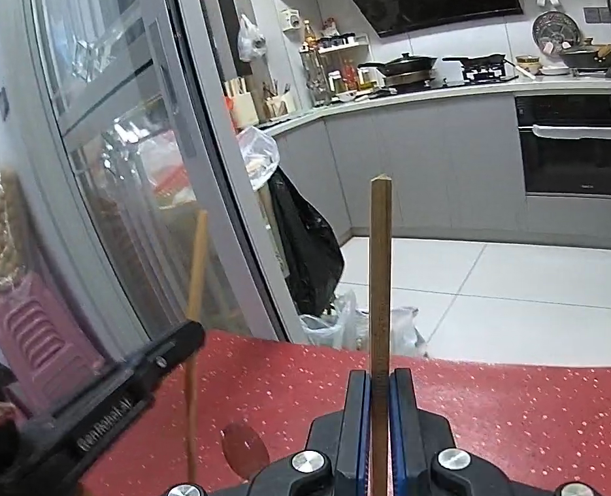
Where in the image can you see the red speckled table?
(550,423)

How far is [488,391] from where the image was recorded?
1.406 ft

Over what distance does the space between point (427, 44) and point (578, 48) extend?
2.964ft

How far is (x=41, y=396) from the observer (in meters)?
1.237

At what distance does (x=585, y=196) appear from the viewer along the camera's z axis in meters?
1.445

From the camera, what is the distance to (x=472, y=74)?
1.753m

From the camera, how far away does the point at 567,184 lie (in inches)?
58.38

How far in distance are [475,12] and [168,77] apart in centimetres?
193.8

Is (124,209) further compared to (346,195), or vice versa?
(346,195)

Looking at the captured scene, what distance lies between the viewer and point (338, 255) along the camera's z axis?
3.579 feet

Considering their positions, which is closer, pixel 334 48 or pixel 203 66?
pixel 203 66

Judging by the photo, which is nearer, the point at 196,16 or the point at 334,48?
the point at 196,16

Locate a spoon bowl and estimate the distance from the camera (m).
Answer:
[244, 446], 0.269 m

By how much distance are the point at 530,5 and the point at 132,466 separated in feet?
7.826

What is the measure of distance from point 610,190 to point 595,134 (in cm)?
27.3

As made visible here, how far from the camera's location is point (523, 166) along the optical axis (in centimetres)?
159.1

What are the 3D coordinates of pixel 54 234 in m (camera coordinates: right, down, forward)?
(-0.808, -0.058, 1.104)

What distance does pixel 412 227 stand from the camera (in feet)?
7.036

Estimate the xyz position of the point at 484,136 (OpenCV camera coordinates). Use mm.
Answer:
(791, -525, 1649)
